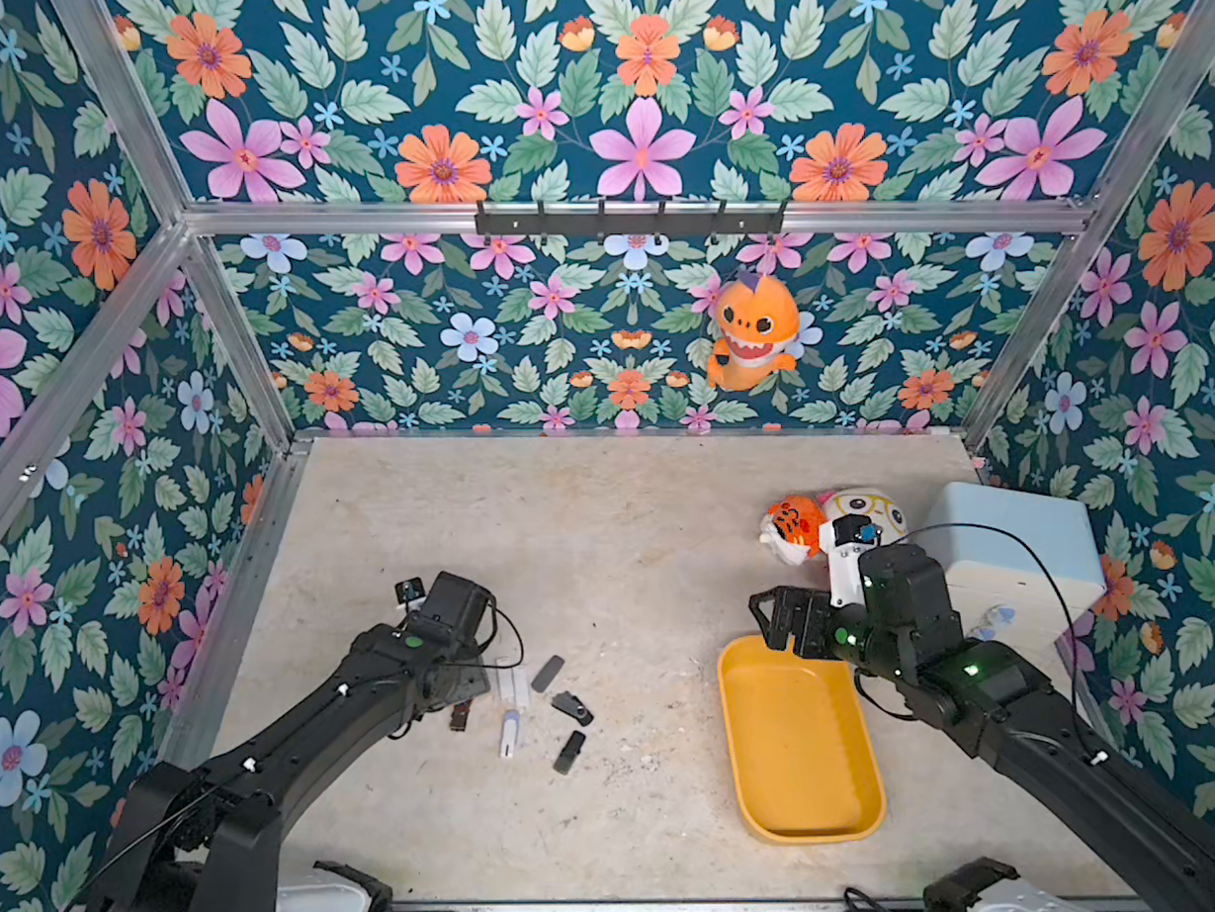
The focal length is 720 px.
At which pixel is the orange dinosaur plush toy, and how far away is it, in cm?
(757, 323), 98.1 cm
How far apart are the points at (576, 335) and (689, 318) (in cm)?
17.4
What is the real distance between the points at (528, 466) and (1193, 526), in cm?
87.8
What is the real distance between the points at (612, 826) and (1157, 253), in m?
0.943
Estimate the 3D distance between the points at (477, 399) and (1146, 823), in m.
1.005
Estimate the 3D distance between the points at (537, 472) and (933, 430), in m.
0.679
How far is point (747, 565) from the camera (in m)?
1.058
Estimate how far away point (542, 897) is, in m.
0.788
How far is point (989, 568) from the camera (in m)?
0.882
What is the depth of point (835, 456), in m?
1.208
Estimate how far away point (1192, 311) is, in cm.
82.3
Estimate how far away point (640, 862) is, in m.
0.816
